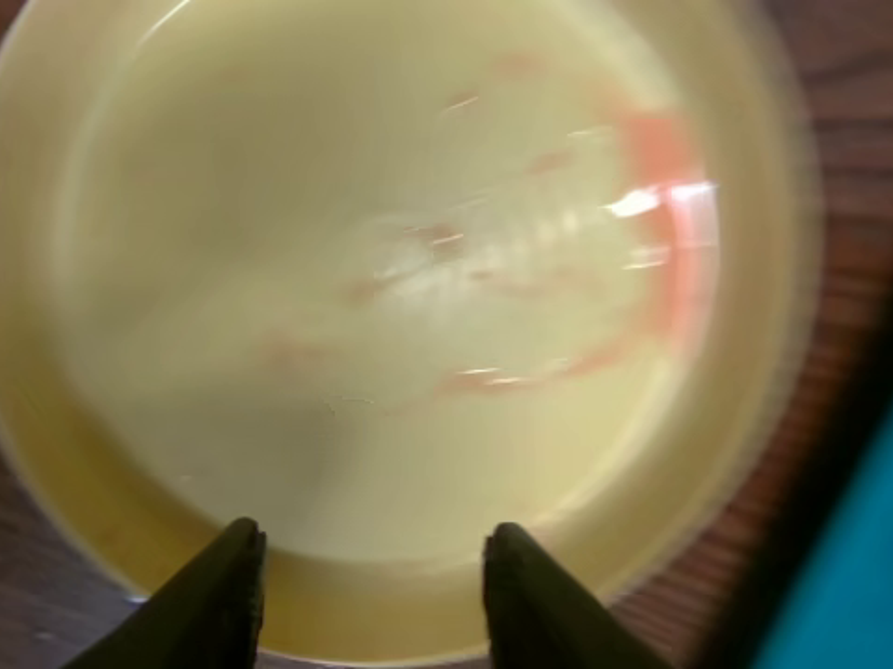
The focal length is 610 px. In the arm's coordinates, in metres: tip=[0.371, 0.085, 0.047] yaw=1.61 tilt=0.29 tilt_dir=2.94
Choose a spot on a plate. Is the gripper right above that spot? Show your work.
Plate: pixel (384, 242)
Spot straight below the gripper: (357, 435)
Offset right in the picture ≈ 0.006 m
Offset up in the picture ≈ 0.047 m
Picture right, in the arm's axes = (cos(yaw), sin(yaw)) = (cos(1.61), sin(1.61)) = (-0.039, 0.999)
Picture up, in the arm's axes = (-sin(yaw), cos(yaw)) = (-0.999, -0.039)
Move = offset right × picture right + offset up × picture up = 0.006 × (-0.039, 0.999) + 0.047 × (-0.999, -0.039) = (-0.047, 0.004) m
New position = tip + move = (0.371, 0.085) + (-0.047, 0.004) = (0.324, 0.089) m
Length of the move = √((-0.047)² + 0.004²) = 0.047 m
Lined up (within 0.02 m)? 0.047 ≥ 0.02, so no
